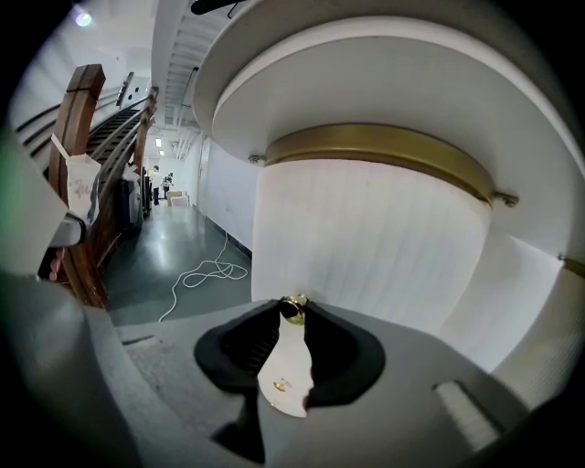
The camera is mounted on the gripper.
* **Euclidean the point at (244,195)–the gold knob @ (293,311):** 138 cm
* **the point at (184,308) range from camera:** 64 cm
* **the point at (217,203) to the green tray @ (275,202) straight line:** No green tray in view
